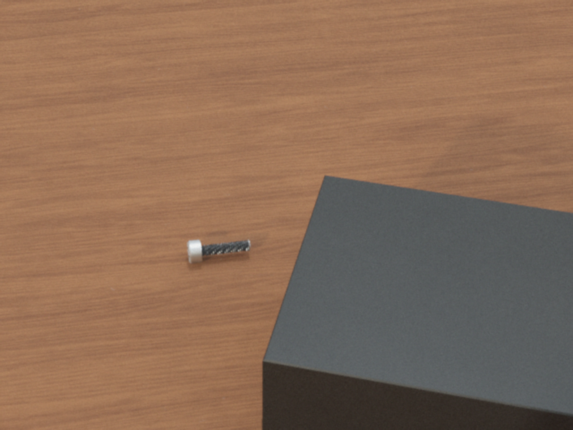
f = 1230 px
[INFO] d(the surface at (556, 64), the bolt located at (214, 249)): 36 cm.
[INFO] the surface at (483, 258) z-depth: 68 cm.
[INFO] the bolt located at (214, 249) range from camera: 81 cm.
